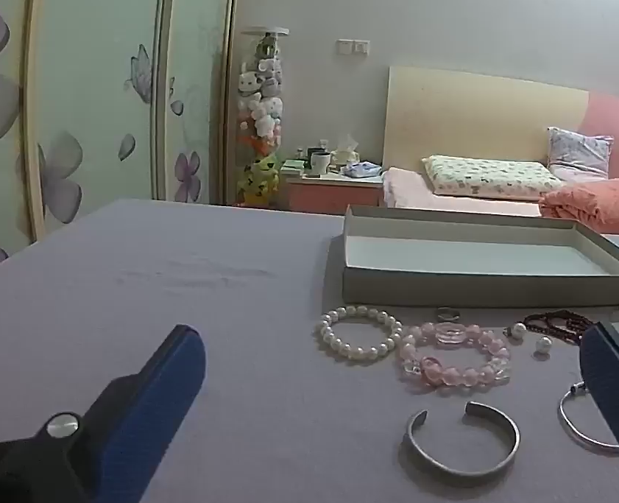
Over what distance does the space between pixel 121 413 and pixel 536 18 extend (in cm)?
259.7

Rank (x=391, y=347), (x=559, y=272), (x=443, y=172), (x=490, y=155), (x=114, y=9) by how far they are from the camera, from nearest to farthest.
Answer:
1. (x=391, y=347)
2. (x=559, y=272)
3. (x=114, y=9)
4. (x=443, y=172)
5. (x=490, y=155)

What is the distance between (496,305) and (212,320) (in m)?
0.246

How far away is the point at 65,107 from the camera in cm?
99.3

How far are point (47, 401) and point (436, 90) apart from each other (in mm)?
2257

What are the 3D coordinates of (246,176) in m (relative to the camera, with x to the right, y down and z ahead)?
(-0.327, -0.373, 2.268)

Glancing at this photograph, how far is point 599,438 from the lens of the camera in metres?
0.213

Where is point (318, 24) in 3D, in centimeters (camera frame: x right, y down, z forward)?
(1.2, -116.4, 213.9)

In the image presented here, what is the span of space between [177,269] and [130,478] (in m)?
0.381

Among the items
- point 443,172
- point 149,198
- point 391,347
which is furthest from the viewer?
point 443,172

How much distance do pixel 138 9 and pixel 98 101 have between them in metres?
0.370

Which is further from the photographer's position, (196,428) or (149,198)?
(149,198)

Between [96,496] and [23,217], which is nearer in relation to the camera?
[96,496]

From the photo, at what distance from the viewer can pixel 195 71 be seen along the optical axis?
182.5cm

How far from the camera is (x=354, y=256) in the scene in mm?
491

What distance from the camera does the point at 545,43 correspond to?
2.014 meters

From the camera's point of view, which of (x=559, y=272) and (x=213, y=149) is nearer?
(x=559, y=272)

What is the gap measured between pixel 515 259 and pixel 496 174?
1610 millimetres

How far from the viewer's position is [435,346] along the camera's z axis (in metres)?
0.326

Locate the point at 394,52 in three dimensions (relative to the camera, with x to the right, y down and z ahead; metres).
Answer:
(0.414, -1.023, 2.146)

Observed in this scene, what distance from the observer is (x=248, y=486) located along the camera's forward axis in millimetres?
203

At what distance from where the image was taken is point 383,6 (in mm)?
2070

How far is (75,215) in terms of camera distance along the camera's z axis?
44.02 inches
